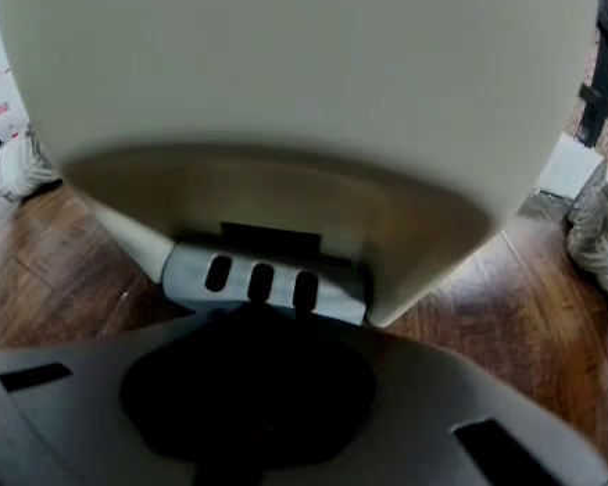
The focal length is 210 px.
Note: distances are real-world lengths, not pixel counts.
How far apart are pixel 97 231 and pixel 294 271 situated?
0.186 m

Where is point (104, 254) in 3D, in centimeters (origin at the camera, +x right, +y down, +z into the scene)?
(-15.8, 1.7, 12.4)

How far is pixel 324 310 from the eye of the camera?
0.116 m

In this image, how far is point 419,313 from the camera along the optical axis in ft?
0.453

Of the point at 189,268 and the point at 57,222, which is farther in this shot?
the point at 57,222

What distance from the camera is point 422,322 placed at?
0.439 feet

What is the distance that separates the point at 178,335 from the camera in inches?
2.72

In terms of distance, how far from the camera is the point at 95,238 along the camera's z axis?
132 mm

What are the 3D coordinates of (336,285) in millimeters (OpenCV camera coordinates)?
(18, 23, 120)

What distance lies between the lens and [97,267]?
0.380ft

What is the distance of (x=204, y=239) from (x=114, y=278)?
8.5 cm

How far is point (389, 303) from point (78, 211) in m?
0.296

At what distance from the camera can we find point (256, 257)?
11.2cm

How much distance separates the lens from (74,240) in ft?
0.408

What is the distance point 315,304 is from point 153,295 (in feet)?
0.338
